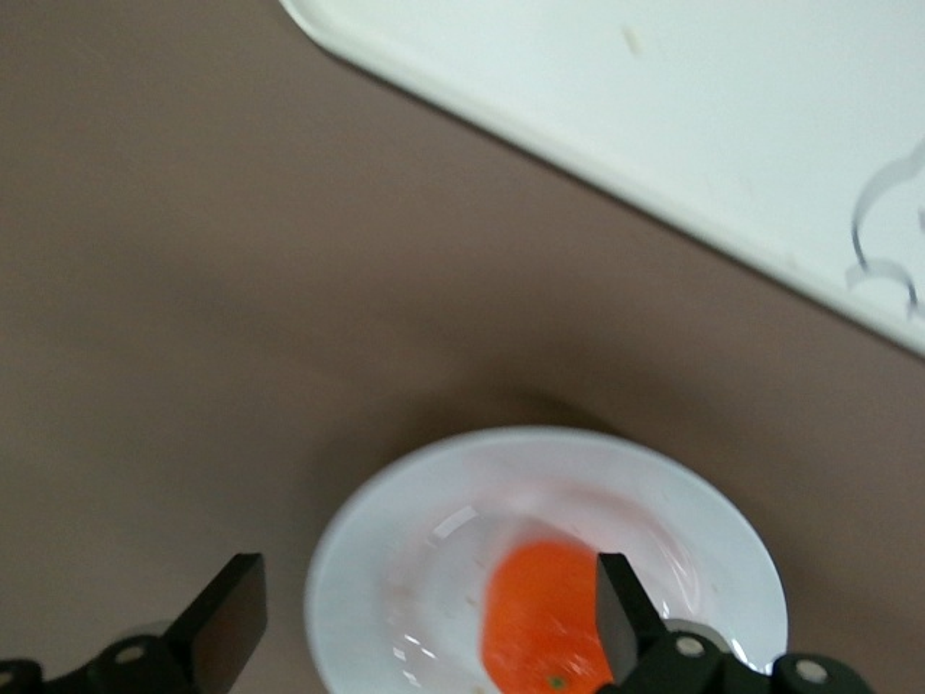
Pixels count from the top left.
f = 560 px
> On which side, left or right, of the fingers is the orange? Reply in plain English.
Hmm, right.
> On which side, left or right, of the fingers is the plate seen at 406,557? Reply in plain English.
Hmm, left.
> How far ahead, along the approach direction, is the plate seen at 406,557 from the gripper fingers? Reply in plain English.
11.2 cm ahead.
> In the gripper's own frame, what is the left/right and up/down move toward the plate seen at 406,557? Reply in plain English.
It's 2.0 cm left and 5.0 cm down.
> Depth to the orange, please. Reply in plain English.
It's roughly 25.2 cm from the lens.
